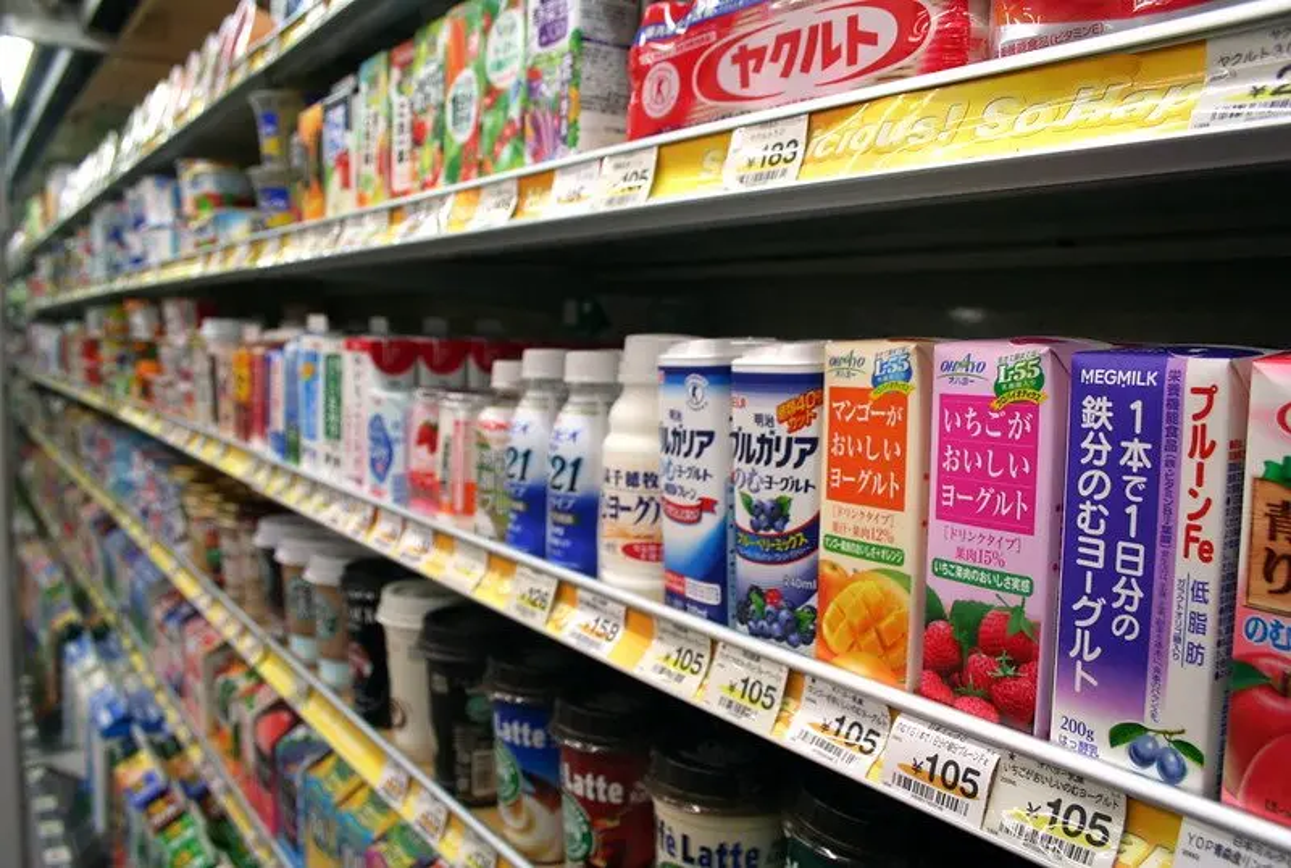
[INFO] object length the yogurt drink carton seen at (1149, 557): 13.3 cm
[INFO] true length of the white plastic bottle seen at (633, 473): 11.7 cm
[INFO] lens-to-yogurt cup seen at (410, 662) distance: 86.0 cm
